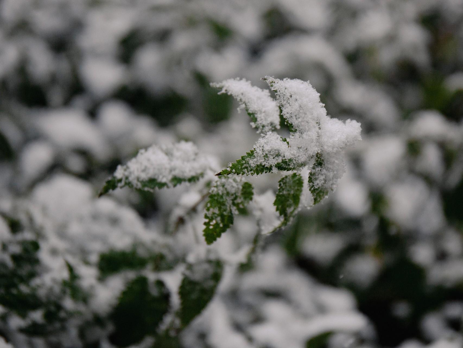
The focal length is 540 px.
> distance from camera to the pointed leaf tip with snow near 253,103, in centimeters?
Its depth is about 28.5 cm.
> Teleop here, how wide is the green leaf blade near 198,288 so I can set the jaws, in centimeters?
roughly 2.0 cm
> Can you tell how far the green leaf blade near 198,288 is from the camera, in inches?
Around 12.3 in.
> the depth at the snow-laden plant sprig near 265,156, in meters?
That's 0.257 m.
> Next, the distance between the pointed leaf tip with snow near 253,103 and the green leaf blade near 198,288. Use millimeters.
Straight line: 111 mm.
